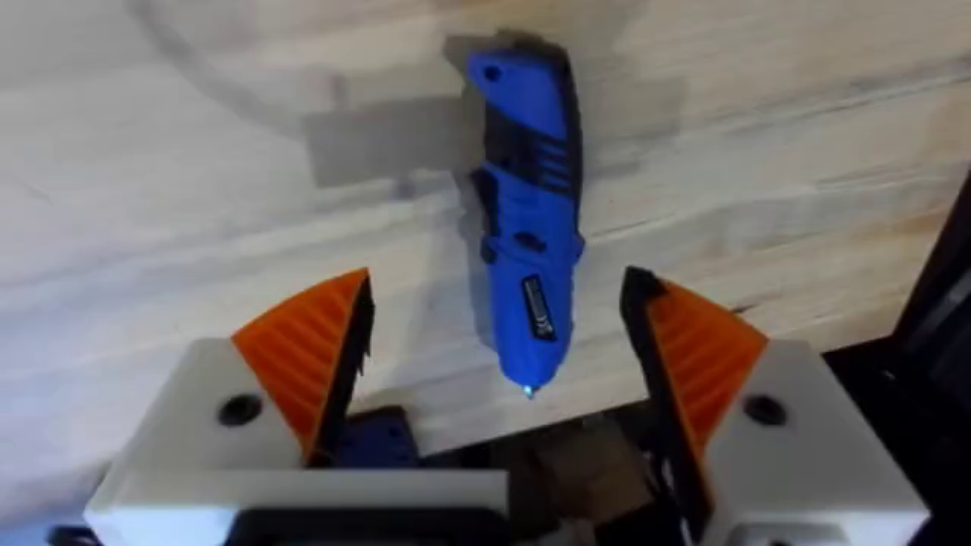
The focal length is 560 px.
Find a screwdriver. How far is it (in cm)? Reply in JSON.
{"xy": [524, 214], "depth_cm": 26.2}
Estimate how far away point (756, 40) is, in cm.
27.5
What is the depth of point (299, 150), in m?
0.26
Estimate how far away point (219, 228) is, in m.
0.27
